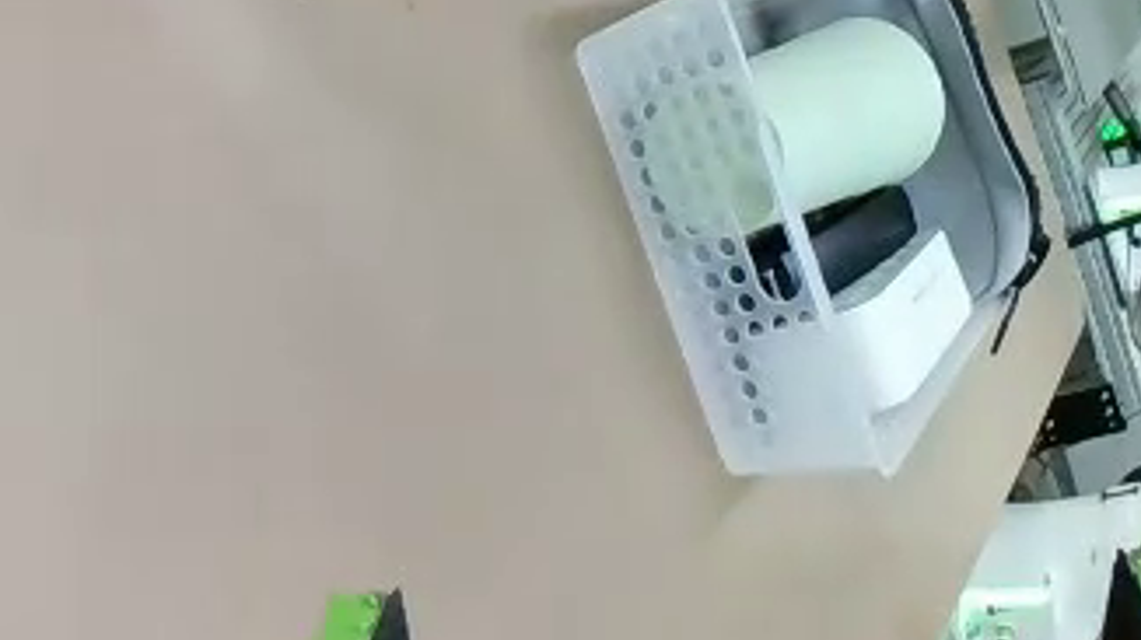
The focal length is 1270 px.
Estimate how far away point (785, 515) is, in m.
0.567
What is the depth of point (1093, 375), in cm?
226.3
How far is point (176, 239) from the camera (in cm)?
32.2
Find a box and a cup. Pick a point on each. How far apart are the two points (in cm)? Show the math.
Box: at (918, 320), depth ≈ 57.1 cm
Cup: at (845, 99), depth ≈ 54.7 cm
Difference in the image plane ≈ 10.5 cm
Depth difference = 57.1 - 54.7 = 2.4 cm
Total distance = sqrt(difference in the image plane^2 + depth difference^2) = sqrt(10.5^2 + 2.4^2) = 10.8 cm
